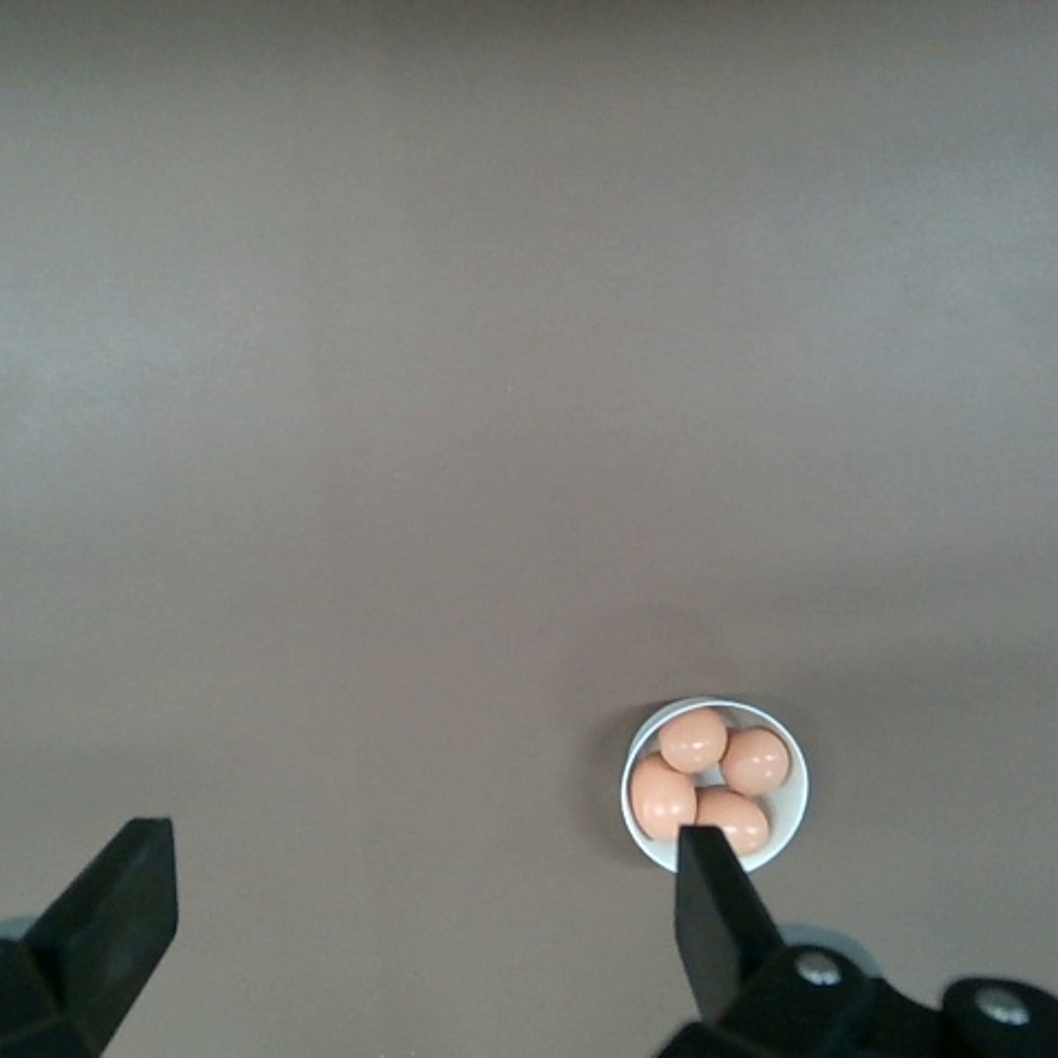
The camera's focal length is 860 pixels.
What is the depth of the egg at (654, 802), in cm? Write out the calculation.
True size ≈ 4.1 cm
Endpoints: (636, 821), (682, 775)
Size in pixels = sqrt((682 - 636)^2 + (821 - 775)^2) = 65 px
Distance from the camera = focal length * true size / size in pixels = 860 * 4.1 / 65 = 54.2 cm
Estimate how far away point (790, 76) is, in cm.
53.2
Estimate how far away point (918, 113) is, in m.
0.54
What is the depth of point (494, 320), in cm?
55.0
